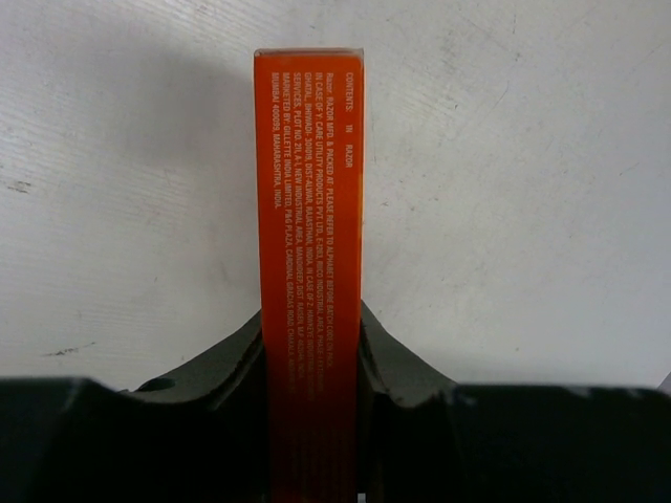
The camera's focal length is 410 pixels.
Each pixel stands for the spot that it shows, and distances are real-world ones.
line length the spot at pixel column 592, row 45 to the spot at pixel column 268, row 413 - 33 centimetres
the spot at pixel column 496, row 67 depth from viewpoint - 27 centimetres
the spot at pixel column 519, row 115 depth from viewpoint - 29 centimetres
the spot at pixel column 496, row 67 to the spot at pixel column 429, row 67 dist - 5 centimetres
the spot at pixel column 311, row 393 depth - 10 centimetres
